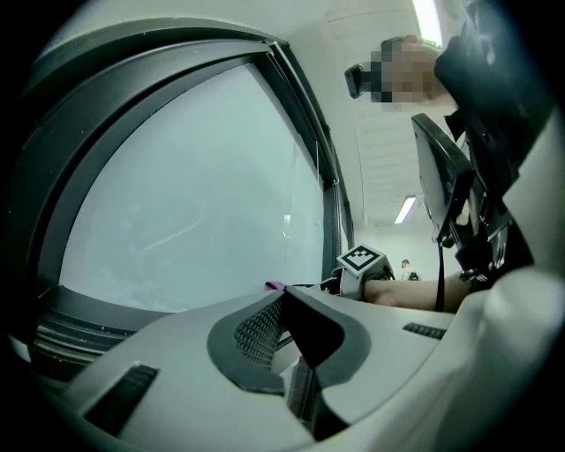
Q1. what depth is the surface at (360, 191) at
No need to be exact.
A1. 2.6 metres

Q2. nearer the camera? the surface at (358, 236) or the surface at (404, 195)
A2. the surface at (404, 195)

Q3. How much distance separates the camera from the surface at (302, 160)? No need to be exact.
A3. 0.6 metres

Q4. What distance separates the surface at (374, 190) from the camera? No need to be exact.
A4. 2.6 metres

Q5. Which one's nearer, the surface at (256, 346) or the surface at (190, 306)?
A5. the surface at (256, 346)

